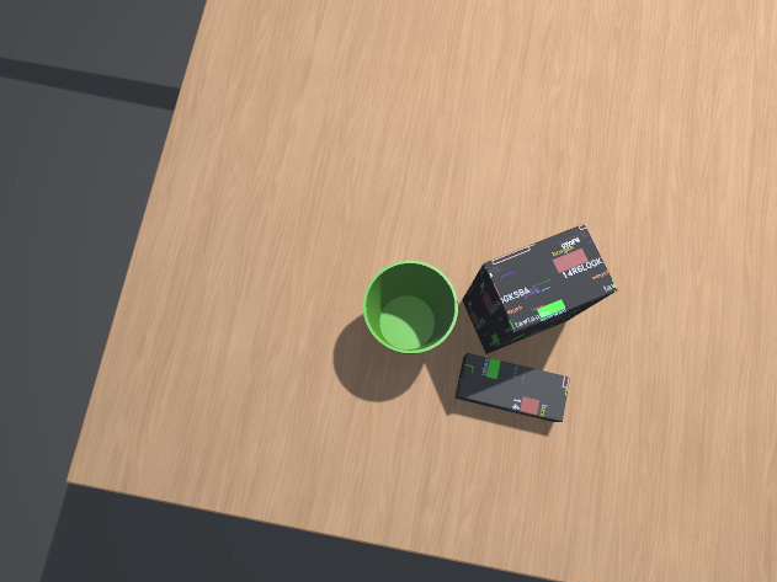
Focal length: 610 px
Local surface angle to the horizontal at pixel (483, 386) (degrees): 0
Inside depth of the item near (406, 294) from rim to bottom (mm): 89
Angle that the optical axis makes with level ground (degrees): 77
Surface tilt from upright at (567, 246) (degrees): 90
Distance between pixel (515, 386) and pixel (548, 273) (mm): 150
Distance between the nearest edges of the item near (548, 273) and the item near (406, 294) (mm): 22
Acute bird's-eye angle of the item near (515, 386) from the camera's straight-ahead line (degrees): 78
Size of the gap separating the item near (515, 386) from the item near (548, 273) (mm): 8
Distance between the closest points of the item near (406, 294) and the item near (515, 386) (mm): 34
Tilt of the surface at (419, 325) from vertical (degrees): 90
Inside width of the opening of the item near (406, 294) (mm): 86
